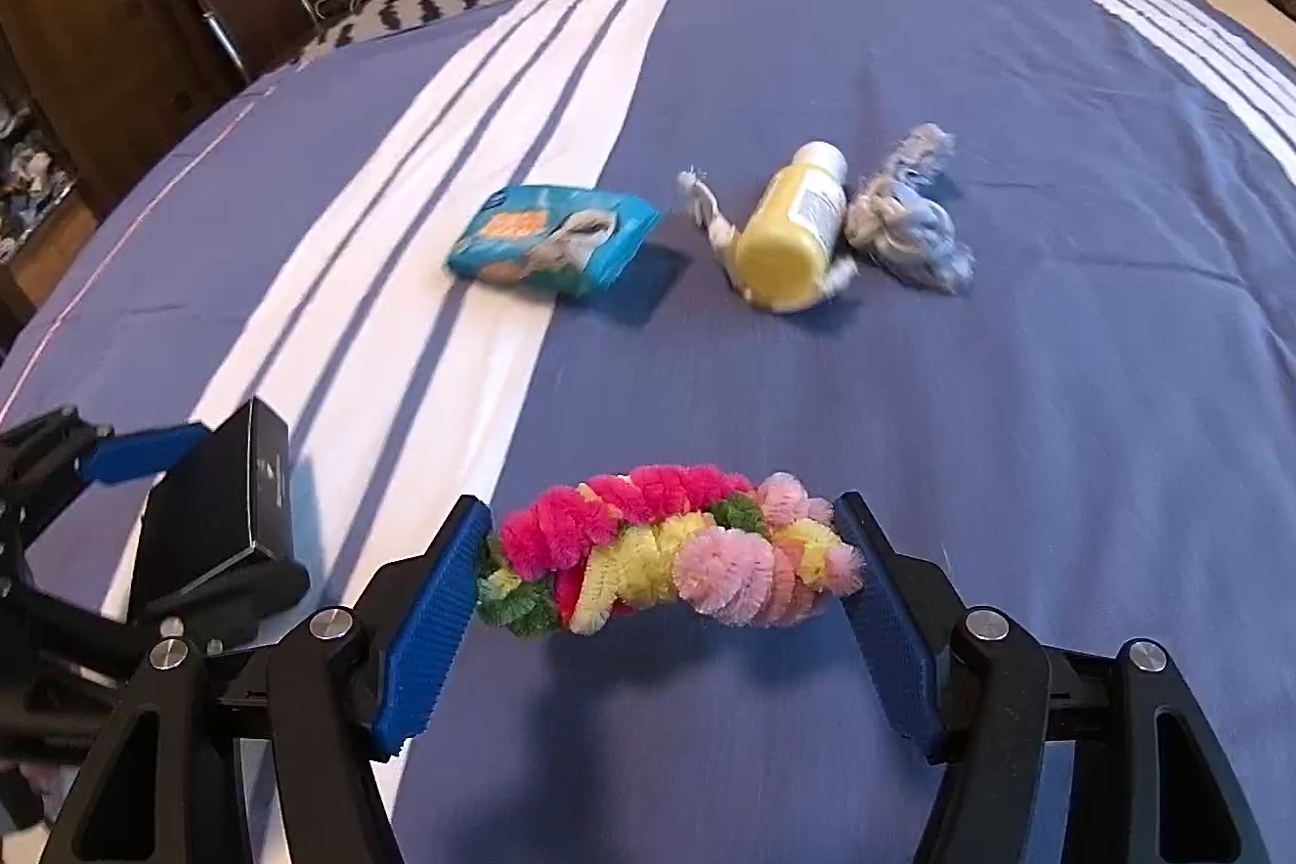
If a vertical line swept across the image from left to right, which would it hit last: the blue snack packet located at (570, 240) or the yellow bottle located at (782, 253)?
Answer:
the yellow bottle
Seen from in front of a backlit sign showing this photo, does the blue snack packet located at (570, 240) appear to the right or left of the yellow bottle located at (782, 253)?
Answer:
left
